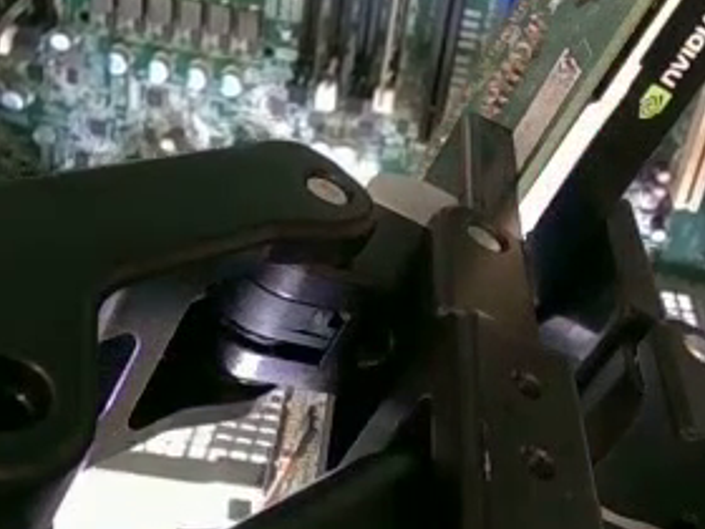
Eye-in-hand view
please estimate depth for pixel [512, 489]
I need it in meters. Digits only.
0.08
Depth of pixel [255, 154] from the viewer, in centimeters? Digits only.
11
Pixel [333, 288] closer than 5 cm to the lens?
no
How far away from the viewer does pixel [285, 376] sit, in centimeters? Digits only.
11
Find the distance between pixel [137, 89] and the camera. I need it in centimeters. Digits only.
39
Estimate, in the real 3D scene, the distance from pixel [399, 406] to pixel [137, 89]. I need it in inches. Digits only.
12
